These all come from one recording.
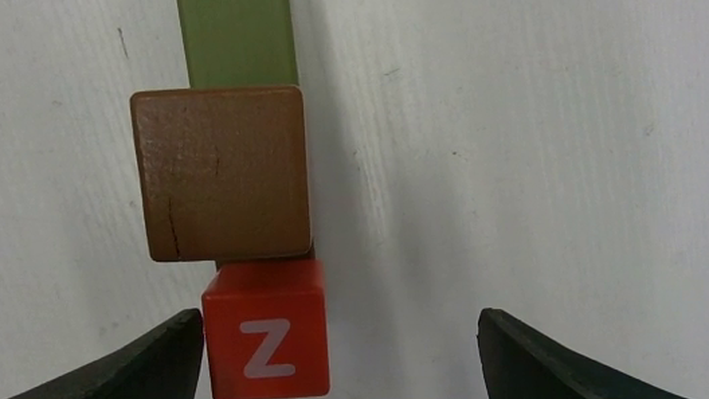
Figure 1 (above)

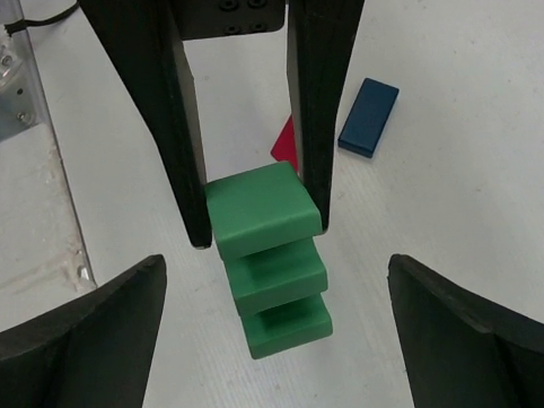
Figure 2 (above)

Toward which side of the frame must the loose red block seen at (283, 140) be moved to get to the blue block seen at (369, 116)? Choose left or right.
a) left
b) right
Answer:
b) right
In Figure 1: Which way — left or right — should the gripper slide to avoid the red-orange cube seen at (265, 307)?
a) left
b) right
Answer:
b) right
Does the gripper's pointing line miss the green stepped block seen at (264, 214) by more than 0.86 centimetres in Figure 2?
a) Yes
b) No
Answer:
a) Yes
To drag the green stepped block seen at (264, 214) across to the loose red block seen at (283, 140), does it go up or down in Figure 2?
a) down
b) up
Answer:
b) up
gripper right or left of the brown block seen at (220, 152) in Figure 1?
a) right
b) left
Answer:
a) right
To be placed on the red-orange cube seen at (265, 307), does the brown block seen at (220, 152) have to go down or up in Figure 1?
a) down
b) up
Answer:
a) down
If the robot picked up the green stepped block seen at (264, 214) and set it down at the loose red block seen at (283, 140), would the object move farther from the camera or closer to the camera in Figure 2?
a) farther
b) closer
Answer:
a) farther
